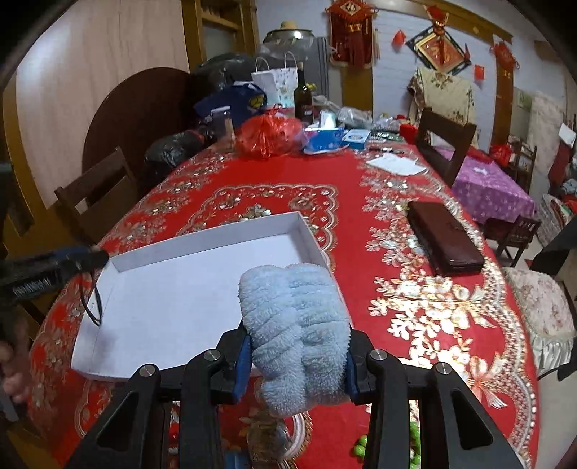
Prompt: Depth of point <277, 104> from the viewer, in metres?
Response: 0.790 metres or so.

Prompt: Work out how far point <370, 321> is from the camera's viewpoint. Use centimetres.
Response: Approximately 21.8 centimetres.

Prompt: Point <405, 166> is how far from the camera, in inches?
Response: 20.5 inches or so.

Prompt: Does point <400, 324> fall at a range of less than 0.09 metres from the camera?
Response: no

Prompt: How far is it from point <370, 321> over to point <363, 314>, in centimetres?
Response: My estimate is 1.2 centimetres.

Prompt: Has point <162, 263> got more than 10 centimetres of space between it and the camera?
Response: yes

